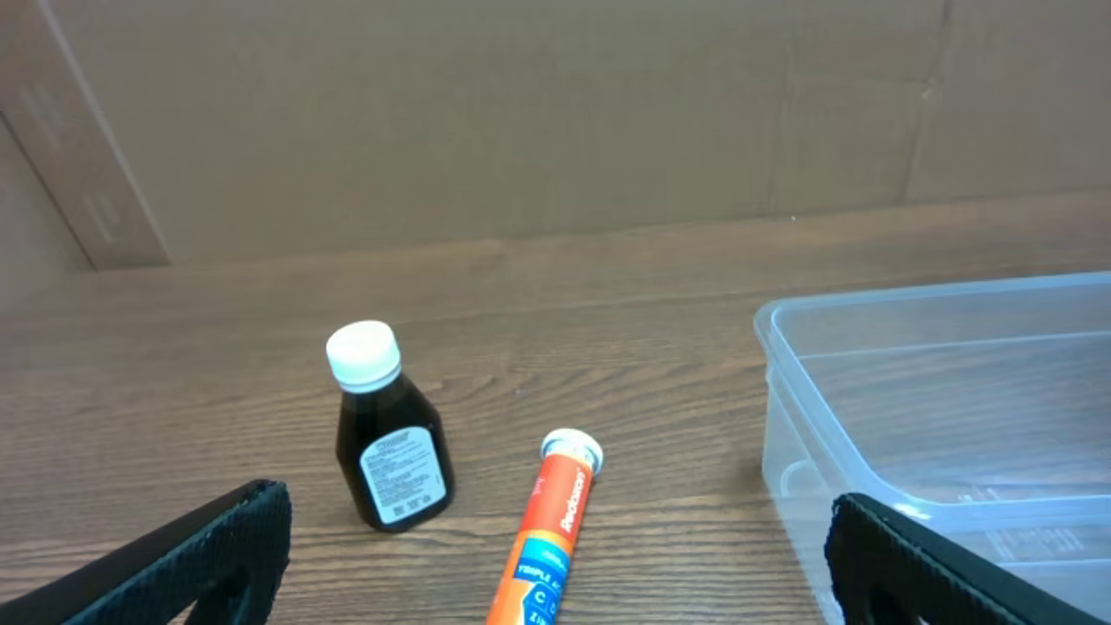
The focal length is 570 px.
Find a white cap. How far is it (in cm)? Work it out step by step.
Location: (365, 355)
Endpoints: (352, 323), (376, 390)
Apparent size = sqrt((376 - 352)^2 + (390 - 323)^2) = 71 px
Real size ≈ 3.3 cm
Depth = focal length * real size / apparent size = 570 * 3.3 / 71 = 26.5 cm
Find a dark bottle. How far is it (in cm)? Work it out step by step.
Location: (391, 443)
Endpoints: (337, 437), (437, 412)
Apparent size = sqrt((437 - 337)^2 + (437 - 412)^2) = 103 px
Real size ≈ 4.7 cm
Depth = focal length * real size / apparent size = 570 * 4.7 / 103 = 26.0 cm
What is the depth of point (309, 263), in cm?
60.2
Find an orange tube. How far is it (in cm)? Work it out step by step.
Location: (539, 566)
Endpoints: (521, 523), (575, 541)
Apparent size = sqrt((575 - 521)^2 + (541 - 523)^2) = 57 px
Real size ≈ 2.6 cm
Depth = focal length * real size / apparent size = 570 * 2.6 / 57 = 26.0 cm
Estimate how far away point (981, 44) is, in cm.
52.3
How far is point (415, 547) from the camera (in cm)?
28.5
